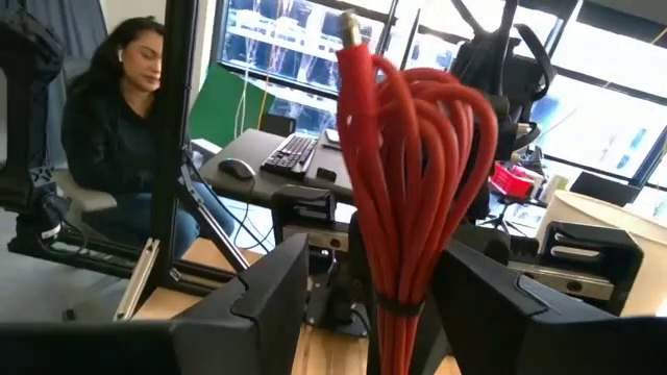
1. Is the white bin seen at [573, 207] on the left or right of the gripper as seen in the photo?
I'm going with right.
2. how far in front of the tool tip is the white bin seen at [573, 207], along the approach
0.285 metres along the approach axis.
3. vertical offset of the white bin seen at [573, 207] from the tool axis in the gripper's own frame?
It's 0.113 metres down in the gripper's frame.
